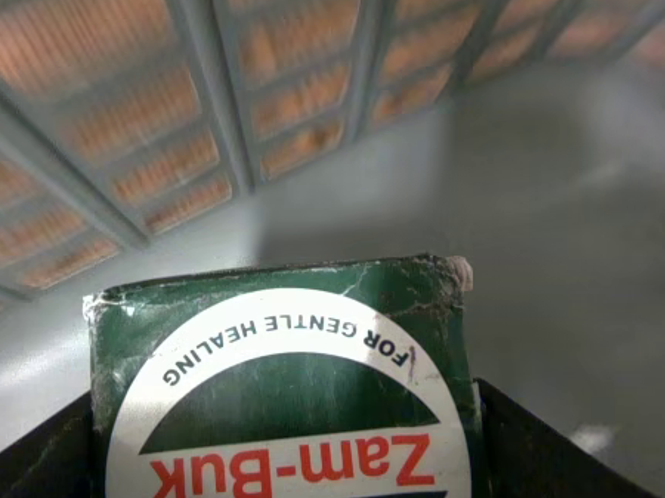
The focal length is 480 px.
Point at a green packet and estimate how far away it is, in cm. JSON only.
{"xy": [281, 390], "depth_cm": 7.3}
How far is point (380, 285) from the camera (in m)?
0.08
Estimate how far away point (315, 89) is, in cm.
11.3
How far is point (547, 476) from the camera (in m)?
0.06
